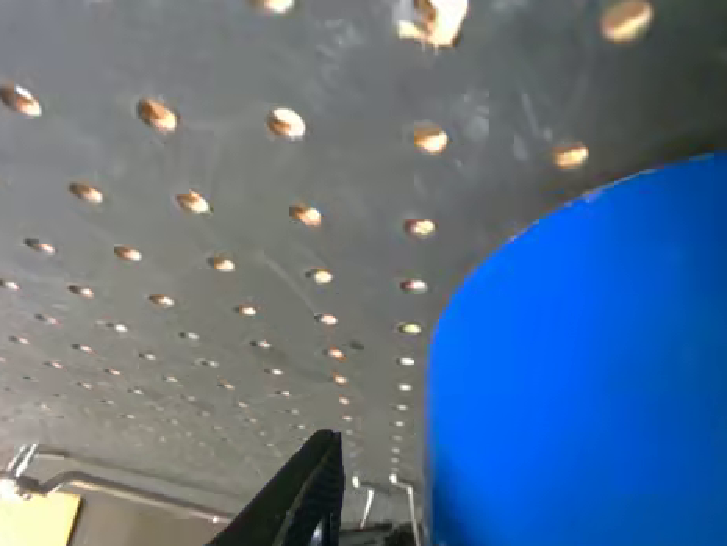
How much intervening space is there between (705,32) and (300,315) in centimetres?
10.6

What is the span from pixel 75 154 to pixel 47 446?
0.321 m

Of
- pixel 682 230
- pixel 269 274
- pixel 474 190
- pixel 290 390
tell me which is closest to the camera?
pixel 682 230

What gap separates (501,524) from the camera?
60mm

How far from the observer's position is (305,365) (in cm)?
16.6

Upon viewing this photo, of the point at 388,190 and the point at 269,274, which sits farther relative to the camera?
the point at 269,274

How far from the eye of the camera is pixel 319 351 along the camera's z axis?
15.5 centimetres

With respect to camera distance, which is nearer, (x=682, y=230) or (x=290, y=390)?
(x=682, y=230)

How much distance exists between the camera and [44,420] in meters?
0.282

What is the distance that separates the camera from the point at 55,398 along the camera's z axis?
0.788 ft

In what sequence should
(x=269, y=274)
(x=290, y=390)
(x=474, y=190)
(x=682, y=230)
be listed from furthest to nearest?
1. (x=290, y=390)
2. (x=269, y=274)
3. (x=474, y=190)
4. (x=682, y=230)

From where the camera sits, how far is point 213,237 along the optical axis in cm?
11.4

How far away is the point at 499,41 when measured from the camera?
2.55 inches

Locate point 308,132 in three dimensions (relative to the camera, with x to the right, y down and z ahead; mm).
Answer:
(-9, -23, 84)

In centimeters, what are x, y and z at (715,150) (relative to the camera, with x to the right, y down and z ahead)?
(5.2, -1.8, 7.1)

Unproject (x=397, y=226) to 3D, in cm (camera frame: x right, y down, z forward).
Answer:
(0.7, -0.9, 10.0)

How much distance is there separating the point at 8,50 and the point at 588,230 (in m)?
0.091

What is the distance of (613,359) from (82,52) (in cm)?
8.6

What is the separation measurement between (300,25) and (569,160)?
4.4cm

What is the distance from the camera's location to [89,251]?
127mm

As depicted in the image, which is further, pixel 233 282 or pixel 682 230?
pixel 233 282

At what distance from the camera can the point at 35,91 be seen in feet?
0.288

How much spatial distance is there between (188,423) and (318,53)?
21.6 centimetres
